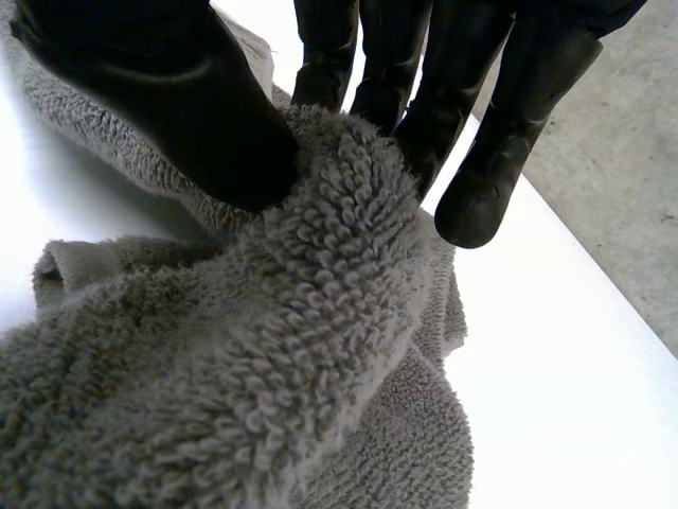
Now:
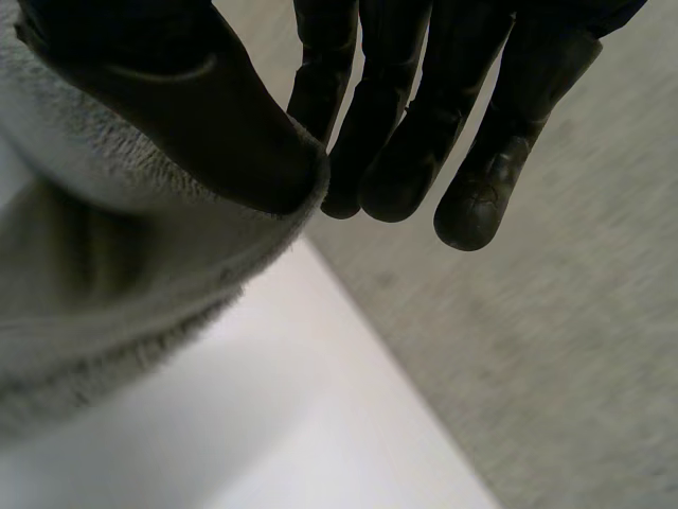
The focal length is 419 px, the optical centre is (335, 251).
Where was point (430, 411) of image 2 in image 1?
[595, 261]
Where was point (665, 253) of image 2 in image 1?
out of view
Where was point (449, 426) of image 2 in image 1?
[616, 276]
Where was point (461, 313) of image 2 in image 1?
[641, 152]
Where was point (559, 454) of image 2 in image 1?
out of view
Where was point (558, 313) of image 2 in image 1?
out of view
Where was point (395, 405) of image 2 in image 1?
[565, 248]
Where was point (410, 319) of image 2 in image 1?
[576, 166]
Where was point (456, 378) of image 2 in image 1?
[628, 224]
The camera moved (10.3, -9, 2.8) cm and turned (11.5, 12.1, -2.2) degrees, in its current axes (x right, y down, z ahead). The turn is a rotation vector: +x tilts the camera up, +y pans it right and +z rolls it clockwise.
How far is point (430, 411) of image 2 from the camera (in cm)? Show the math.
In image 1: (595, 261)
Lens distortion: small
Corrected for the turn = (595, 261) rotated by (-11.5, -12.1, 2.2) degrees = (488, 349)
Disparity in y = 349 − 411 = -62 px
Pixels from centre = 349 − 251 = 98 px
Depth = (focal length × move down − pixels from centre × move ahead) / disparity = (419 × (-9) − 98 × 2.8) / (-62) = (-3771 − 274.4) / (-62) = -4045.4 / (-62) = 65.2 cm
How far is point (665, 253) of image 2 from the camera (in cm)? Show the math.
In image 1: out of view, so can't triangulate
Depth ≈ 51.0 cm
